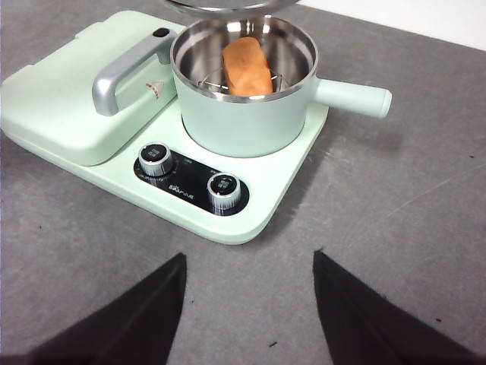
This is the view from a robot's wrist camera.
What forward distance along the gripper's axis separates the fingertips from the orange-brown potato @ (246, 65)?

Around 273 millimeters.

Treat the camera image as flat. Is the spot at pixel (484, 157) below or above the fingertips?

Above.

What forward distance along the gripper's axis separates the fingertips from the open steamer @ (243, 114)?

Around 231 millimeters.

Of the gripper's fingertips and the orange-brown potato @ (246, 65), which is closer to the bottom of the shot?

The gripper's fingertips.

